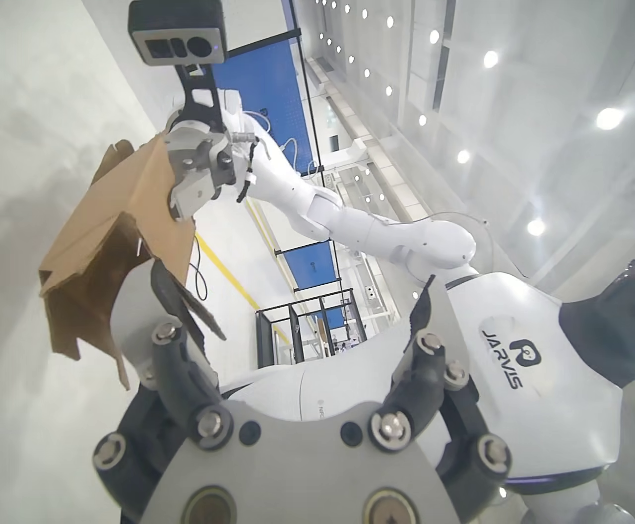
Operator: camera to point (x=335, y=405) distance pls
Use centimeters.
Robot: About 38.9 cm.
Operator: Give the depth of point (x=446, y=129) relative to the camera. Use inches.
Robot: 168.2 in.
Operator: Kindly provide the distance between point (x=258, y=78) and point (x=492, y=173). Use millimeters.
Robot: Best guess: 3900 mm.
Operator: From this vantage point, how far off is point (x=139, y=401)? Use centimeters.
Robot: Around 7.0 cm.
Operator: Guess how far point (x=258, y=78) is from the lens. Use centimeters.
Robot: 231.9 cm or so.
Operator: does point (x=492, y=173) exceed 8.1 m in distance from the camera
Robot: No
